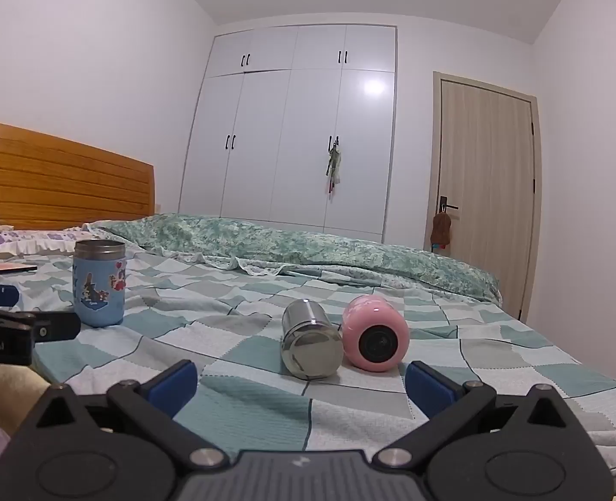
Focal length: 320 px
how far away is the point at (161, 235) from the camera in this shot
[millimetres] 1318 millimetres from the camera.
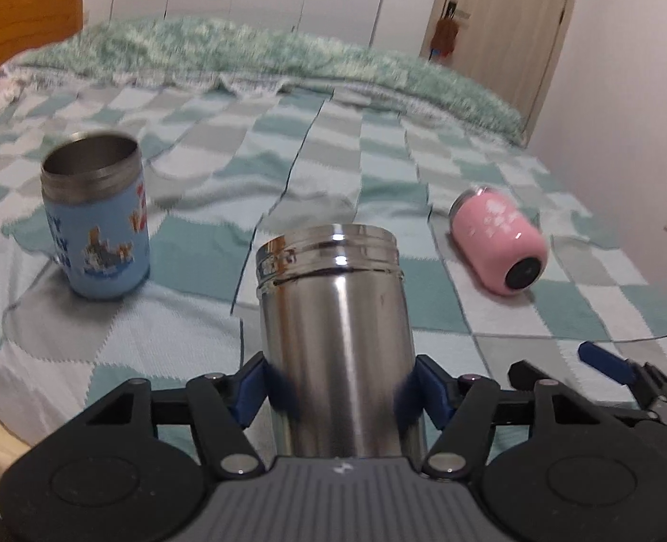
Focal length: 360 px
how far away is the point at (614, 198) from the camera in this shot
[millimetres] 1341 millimetres from the camera.
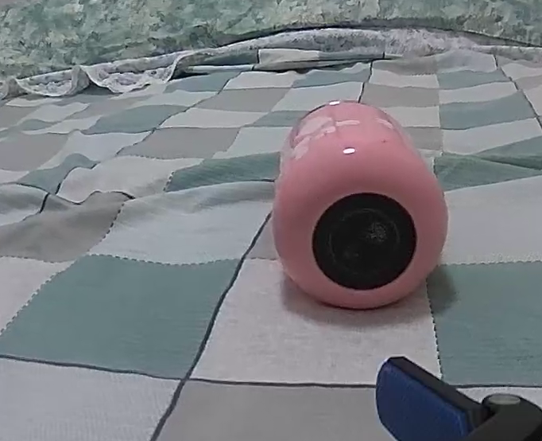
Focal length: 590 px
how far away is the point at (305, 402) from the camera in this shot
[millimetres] 205 millimetres from the camera.
